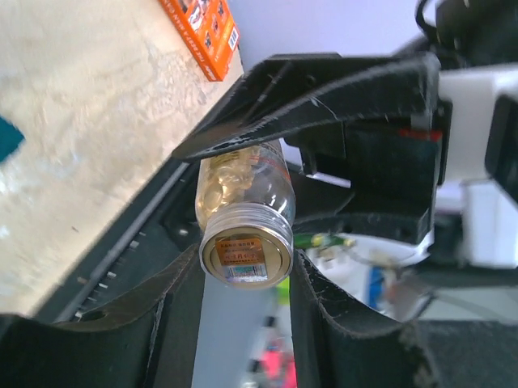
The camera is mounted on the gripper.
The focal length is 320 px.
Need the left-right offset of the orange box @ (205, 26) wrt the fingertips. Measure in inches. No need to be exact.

3 inches left

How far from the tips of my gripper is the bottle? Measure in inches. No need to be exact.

1 inch

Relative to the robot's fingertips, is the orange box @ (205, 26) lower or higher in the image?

higher

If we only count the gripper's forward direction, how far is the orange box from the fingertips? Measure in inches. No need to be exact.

15 inches

